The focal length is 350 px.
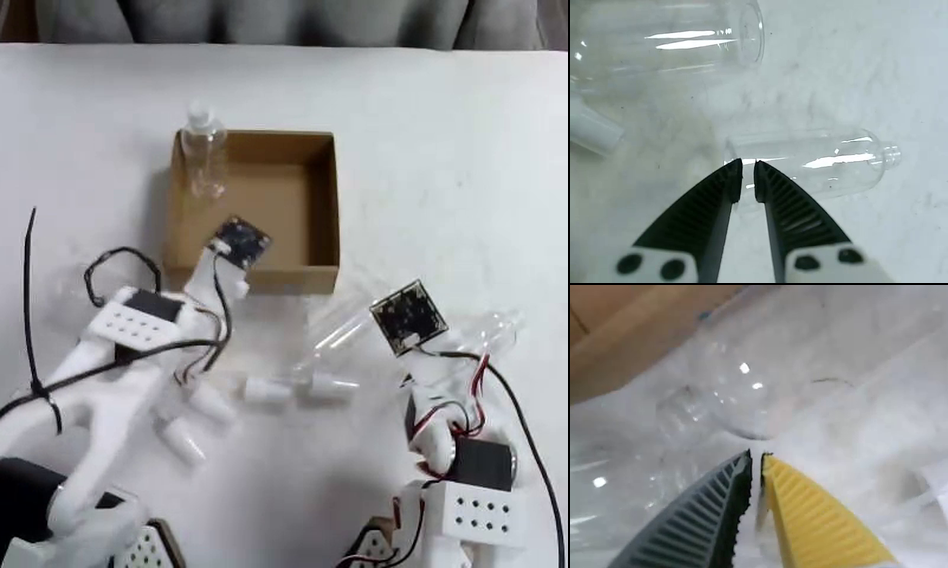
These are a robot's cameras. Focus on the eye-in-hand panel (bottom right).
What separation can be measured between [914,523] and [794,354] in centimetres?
7.8

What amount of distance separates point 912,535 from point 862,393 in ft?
0.191

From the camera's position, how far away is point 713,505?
0.330ft

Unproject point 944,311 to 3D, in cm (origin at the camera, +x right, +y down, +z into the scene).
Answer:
(6.2, -3.9, 11.3)

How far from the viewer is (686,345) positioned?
0.424ft

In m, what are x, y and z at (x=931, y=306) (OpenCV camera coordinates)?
(0.058, -0.040, 0.113)

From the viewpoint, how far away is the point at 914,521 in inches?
5.14

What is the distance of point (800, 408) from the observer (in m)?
0.128

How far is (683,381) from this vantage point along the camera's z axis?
0.133 metres

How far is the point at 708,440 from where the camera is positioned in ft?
0.447

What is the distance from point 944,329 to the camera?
0.114 meters

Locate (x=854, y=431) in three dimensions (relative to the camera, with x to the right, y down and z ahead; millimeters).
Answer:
(35, 2, 126)

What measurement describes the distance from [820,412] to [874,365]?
0.083 ft

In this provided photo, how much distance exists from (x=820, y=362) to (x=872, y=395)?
22 mm

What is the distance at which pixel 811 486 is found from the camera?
0.350 ft

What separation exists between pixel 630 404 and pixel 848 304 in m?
0.089

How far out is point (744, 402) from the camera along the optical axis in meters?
0.130

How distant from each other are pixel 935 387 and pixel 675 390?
0.094 m
